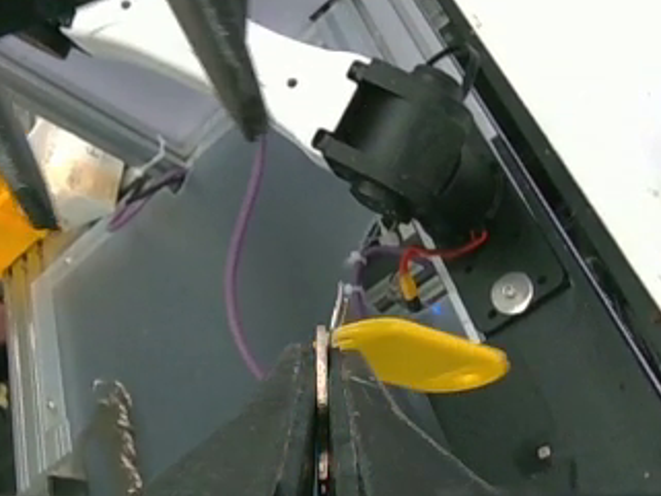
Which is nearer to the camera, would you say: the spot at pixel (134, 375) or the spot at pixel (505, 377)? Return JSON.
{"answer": "spot at pixel (505, 377)"}
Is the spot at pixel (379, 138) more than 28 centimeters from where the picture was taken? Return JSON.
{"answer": true}
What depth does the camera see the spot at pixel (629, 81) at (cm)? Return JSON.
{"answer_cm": 55}
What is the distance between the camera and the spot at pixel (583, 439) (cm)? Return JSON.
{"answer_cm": 48}
